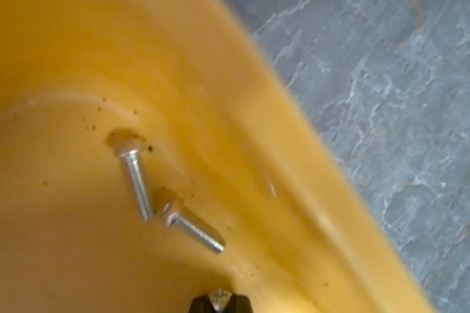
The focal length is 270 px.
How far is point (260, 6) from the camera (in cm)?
9.2
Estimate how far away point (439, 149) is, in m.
0.11
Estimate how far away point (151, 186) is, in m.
0.09
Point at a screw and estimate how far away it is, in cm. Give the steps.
Pixel: (175, 214)
Edges: (165, 204), (218, 253)
Apparent span = √((218 − 165)² + (253 − 204)²) = 72 px
Actual span ≈ 2.3 cm
Depth = focal length × actual span ÷ apparent span = 270 × 2.3 ÷ 72 = 8.6 cm
